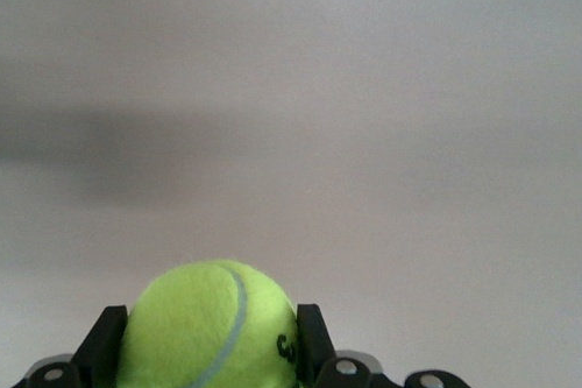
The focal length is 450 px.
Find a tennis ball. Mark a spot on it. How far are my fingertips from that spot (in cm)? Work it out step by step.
Where the fingertips would meet: pixel (211, 323), depth ≈ 16.4 cm
Tennis ball: pixel (208, 352), depth ≈ 12.5 cm
Ahead = object depth − fingertip depth = 12.5 − 16.4 = -3.9 cm
Right of the fingertips ≈ 0.2 cm
Down from the fingertips ≈ -0.6 cm
Distance = √(ahead² + right² + down²) = √((-3.9)² + 0.2² + (-0.6)²) = 4.0 cm
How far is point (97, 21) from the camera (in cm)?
29.4
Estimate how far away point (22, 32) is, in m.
0.297
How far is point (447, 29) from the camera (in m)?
0.301
